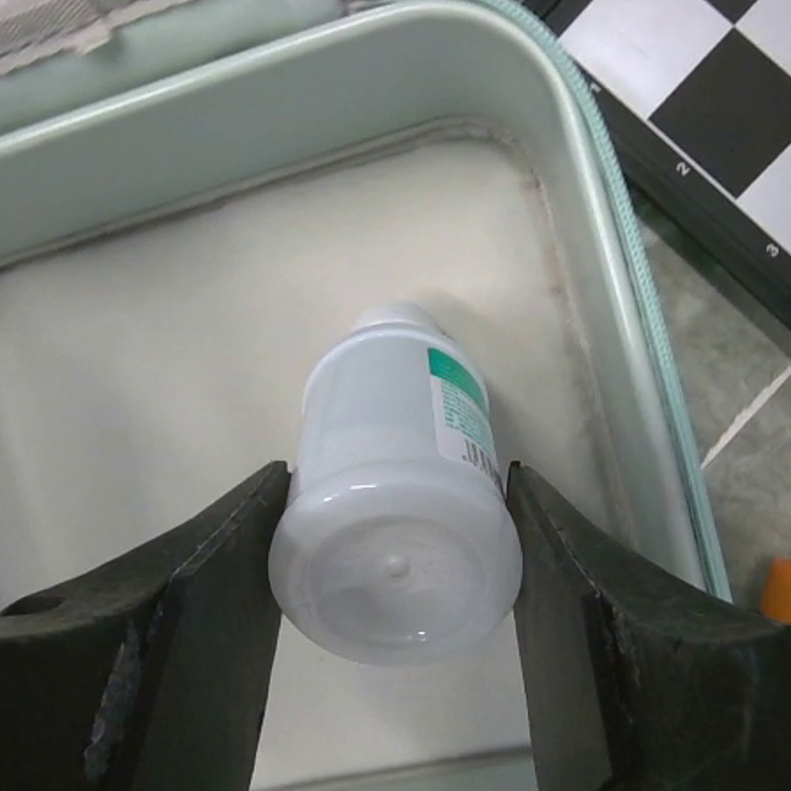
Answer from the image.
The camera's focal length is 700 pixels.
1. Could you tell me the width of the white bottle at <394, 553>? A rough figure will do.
~4 centimeters.
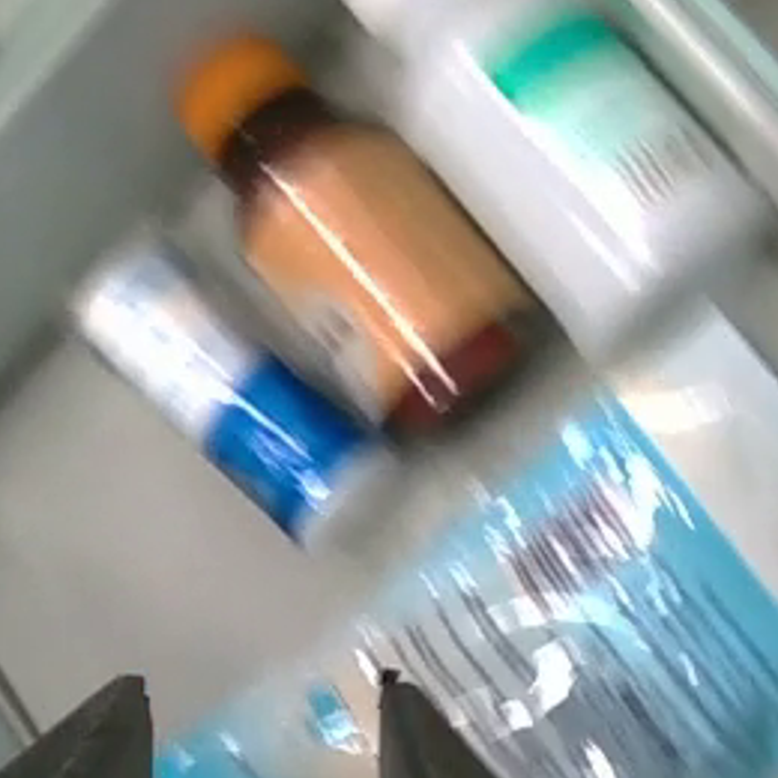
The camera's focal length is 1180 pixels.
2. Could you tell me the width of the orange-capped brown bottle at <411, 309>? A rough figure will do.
~4 centimeters.
